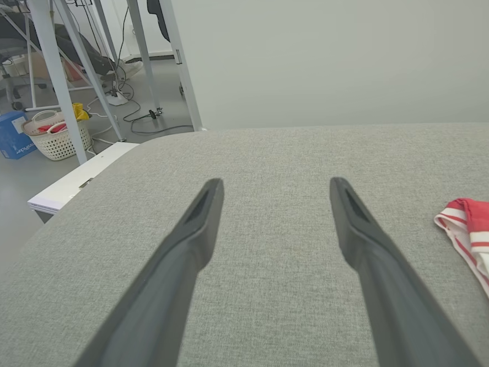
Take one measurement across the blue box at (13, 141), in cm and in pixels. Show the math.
Actual size ≈ 22.4 cm
Edge pixels: (2, 115), (20, 157)
Size in pixels = √((20 − 2)² + (157 − 115)²) = 46 px
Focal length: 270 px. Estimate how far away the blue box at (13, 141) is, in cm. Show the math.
Distance = focal length × actual size / size in pixels = 270 × 22.4 / 46 = 131.5 cm
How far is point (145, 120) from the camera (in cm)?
160.8
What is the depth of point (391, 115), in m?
0.646
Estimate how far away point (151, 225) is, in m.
0.290
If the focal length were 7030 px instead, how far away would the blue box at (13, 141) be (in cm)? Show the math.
Distance = focal length × actual size / size in pixels = 7030 × 22.4 / 46 = 3423.3 cm
